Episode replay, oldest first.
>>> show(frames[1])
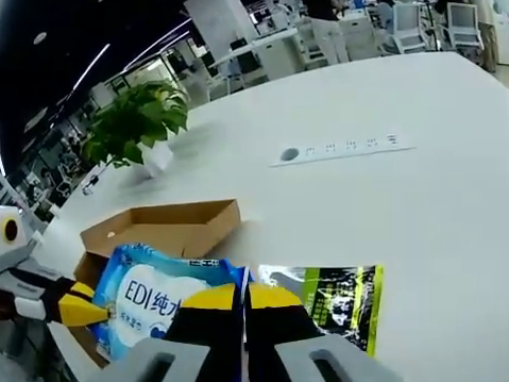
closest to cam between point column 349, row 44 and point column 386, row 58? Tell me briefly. Point column 386, row 58 sits closer.
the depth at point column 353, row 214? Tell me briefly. It's about 0.29 meters away.
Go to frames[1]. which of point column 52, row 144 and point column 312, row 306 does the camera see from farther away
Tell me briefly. It would be point column 52, row 144.
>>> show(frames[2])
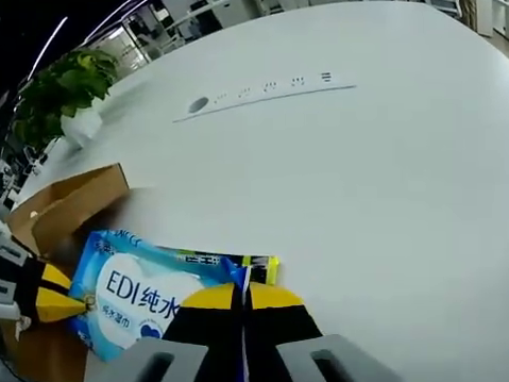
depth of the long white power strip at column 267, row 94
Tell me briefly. About 0.30 meters.
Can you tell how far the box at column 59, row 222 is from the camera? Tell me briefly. About 0.16 meters.
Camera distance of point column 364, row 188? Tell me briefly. About 0.17 meters from the camera.
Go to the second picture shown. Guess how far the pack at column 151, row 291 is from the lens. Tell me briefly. The pack at column 151, row 291 sits about 0.13 meters away.
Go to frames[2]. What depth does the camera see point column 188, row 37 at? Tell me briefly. Approximately 3.59 meters.
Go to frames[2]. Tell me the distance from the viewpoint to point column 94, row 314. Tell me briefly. The camera is 0.13 meters from point column 94, row 314.
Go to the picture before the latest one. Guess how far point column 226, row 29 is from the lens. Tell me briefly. About 4.31 meters.
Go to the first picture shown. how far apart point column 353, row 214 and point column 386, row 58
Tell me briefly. Roughly 0.73 meters.
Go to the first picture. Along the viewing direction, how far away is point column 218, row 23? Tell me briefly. Maybe 4.24 meters.
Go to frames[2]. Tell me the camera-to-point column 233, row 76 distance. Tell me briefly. Looks like 0.37 meters.
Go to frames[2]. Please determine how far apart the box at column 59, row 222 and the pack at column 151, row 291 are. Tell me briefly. About 0.14 meters.
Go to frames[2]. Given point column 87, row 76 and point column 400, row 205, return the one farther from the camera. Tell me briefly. Point column 87, row 76 is deeper.
